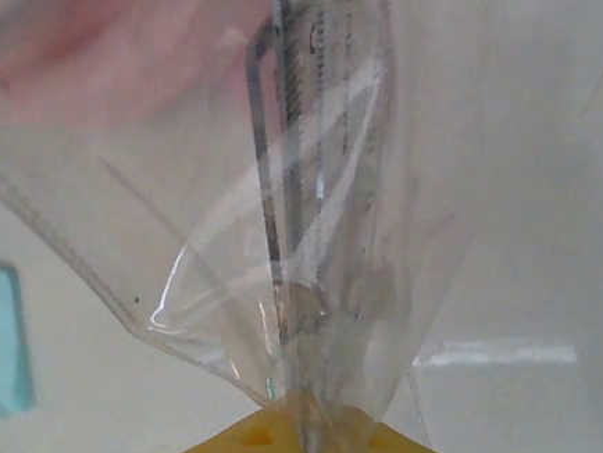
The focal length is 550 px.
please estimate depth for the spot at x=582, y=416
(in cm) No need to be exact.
It's 18cm away.

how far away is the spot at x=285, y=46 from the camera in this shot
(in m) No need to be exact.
That's 0.18m.

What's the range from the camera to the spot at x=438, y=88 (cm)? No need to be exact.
It's 17cm away.

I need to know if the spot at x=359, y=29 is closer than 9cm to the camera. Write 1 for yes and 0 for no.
0

